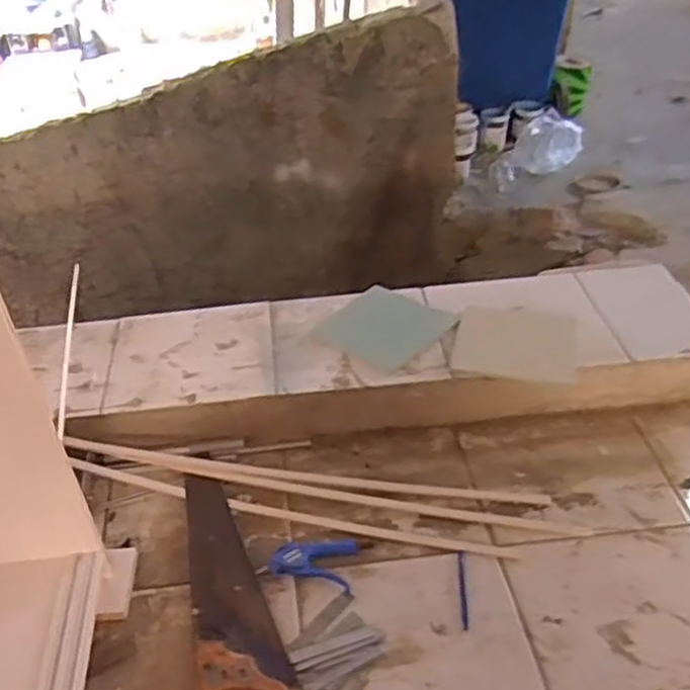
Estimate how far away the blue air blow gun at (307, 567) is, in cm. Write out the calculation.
Edge pixels: (267, 566), (350, 588)
True size ≈ 12.9 cm
Size in pixels = √((350 - 267)² + (588 - 566)²) = 86 px
Focal length ≈ 750 px
Distance from the camera = focal length · true size / size in pixels = 750 · 12.9 / 86 = 112.5 cm
